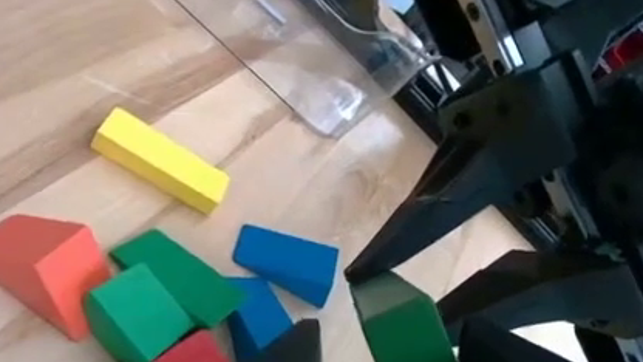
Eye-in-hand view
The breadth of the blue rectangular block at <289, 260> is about 0.030 metres.
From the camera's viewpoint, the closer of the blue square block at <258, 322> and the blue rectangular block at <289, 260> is the blue square block.
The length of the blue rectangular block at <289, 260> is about 0.061 metres.
